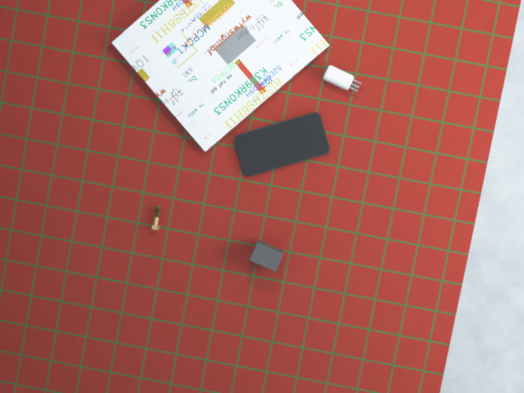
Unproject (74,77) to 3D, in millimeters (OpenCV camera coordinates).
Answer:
(-303, -192, 1550)

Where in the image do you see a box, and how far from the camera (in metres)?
[218, 57], 1.522 metres

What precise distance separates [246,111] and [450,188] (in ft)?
1.15

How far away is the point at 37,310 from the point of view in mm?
1580

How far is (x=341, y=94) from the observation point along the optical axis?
1.54 meters

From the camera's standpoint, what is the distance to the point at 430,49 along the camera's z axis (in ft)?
5.03

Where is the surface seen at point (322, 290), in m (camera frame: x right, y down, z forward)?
(0.099, 0.153, 1.566)

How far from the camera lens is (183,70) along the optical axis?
1525 millimetres

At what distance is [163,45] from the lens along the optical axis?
4.995 ft

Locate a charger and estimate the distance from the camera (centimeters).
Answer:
[340,78], 151.0 centimeters

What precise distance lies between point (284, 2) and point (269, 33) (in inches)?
2.07

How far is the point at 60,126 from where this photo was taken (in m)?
1.56

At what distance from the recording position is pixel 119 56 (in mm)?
1546

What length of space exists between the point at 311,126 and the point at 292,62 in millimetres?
106

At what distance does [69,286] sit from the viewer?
5.170 ft

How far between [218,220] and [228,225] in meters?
0.02
